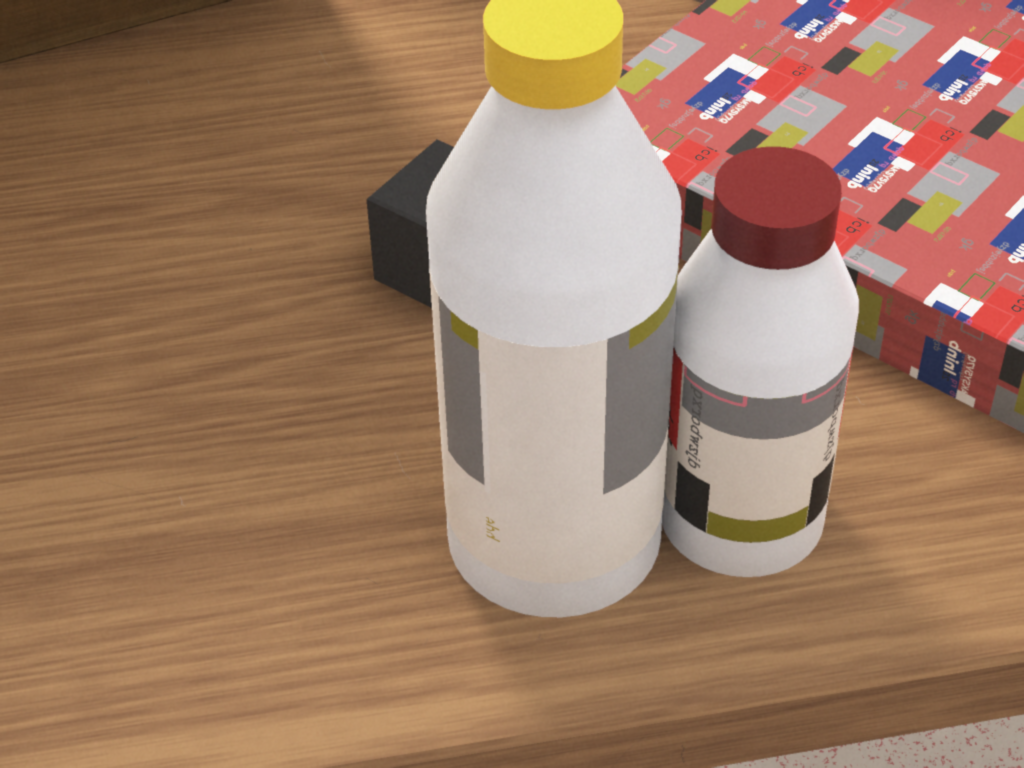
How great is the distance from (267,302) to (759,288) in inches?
7.88

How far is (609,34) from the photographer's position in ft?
1.289

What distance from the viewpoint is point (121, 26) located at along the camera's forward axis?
2.261ft

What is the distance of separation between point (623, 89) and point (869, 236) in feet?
0.336

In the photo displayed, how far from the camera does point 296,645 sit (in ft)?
1.628

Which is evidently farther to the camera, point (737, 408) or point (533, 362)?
point (737, 408)

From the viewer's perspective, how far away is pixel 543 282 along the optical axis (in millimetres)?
414

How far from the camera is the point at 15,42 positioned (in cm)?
67.2

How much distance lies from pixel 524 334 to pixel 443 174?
4.2cm

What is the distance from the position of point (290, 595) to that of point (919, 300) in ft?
0.655

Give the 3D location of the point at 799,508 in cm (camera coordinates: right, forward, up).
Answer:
(7.6, 49.3, -3.3)

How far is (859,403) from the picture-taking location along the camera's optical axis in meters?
0.554

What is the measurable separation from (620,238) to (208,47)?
316mm

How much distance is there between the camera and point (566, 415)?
1.455 ft

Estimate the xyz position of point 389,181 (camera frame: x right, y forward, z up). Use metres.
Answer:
(-0.038, 0.574, 0.063)

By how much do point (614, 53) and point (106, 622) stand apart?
217 millimetres

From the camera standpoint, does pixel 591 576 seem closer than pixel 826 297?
No

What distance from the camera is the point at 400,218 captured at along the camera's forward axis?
0.565 m

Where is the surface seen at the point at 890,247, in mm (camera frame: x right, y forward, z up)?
(113, 555, 41)

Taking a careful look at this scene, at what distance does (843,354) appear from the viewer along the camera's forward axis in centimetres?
46.0
